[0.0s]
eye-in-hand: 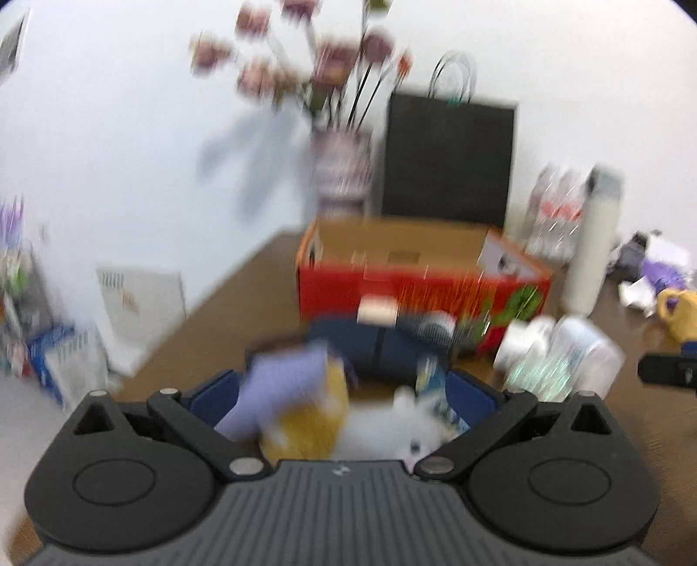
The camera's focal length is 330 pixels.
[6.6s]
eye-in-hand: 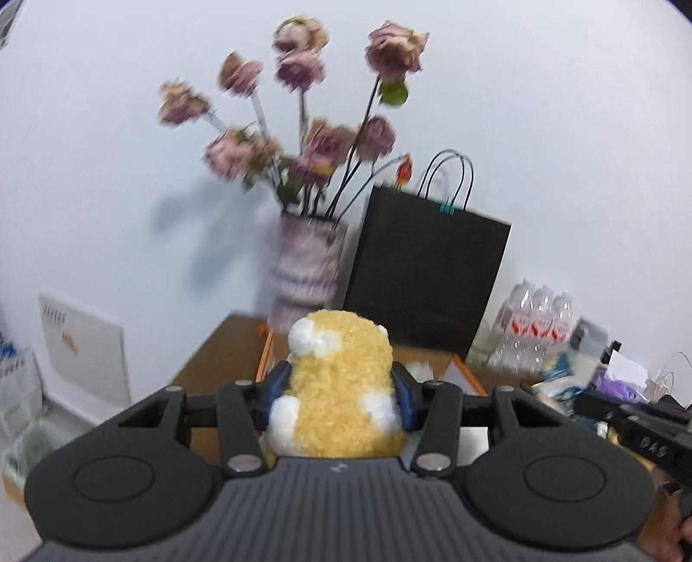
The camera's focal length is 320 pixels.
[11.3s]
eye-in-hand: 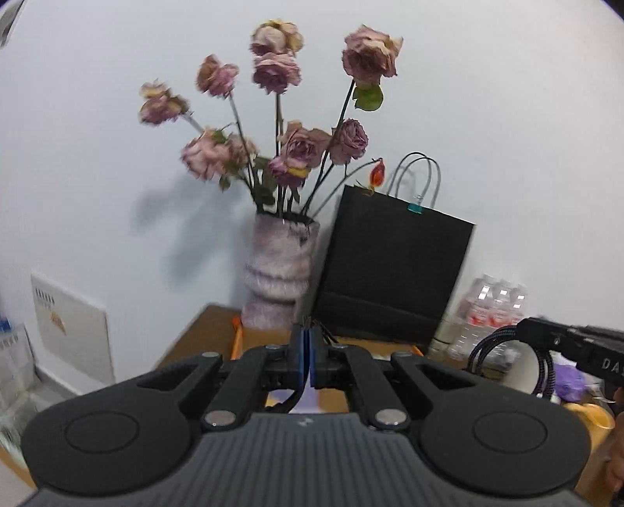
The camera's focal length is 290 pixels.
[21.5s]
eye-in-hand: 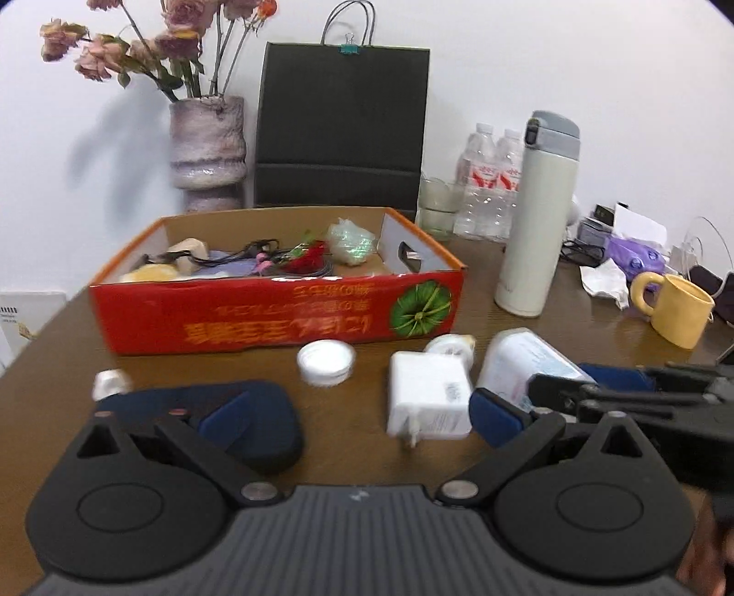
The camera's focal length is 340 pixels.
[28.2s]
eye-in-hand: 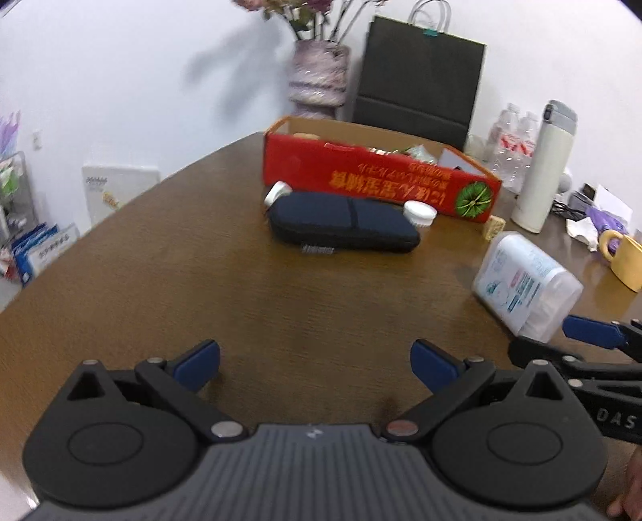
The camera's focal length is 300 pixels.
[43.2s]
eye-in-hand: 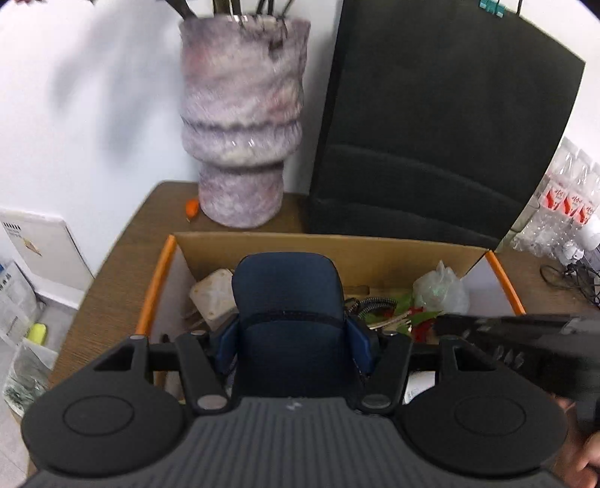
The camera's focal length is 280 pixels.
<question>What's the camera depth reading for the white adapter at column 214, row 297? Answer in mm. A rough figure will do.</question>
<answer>I'd say 223 mm.</answer>
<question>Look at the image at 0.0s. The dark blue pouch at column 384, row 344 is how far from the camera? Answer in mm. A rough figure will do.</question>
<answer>It's 298 mm away.</answer>
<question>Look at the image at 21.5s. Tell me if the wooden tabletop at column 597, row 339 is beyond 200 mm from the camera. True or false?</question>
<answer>true</answer>
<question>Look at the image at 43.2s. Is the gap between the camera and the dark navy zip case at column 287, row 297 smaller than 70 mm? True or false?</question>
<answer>false</answer>
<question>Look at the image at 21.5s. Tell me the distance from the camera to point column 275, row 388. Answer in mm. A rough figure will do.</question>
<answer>Around 214 mm.</answer>
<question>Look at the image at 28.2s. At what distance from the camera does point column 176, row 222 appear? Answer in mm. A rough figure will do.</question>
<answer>The camera is 275 mm from point column 176, row 222.</answer>
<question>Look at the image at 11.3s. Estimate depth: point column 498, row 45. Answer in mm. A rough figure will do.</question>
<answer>Roughly 481 mm.</answer>
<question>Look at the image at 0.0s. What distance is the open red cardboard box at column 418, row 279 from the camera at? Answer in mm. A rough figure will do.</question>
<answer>It's about 361 mm away.</answer>
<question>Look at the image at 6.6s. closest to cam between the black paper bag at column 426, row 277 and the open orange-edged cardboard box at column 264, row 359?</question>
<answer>The open orange-edged cardboard box is closer.</answer>
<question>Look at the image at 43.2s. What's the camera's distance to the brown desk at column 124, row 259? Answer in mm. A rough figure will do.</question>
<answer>The brown desk at column 124, row 259 sits about 282 mm away.</answer>
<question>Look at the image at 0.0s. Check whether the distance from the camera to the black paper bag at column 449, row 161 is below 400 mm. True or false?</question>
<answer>false</answer>
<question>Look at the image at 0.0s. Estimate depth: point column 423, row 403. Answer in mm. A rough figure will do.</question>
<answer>The camera is 259 mm from point column 423, row 403.</answer>
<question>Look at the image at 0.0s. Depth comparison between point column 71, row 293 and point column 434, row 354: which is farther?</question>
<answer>point column 71, row 293</answer>
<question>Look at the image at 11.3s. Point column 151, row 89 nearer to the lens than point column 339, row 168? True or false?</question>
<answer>true</answer>
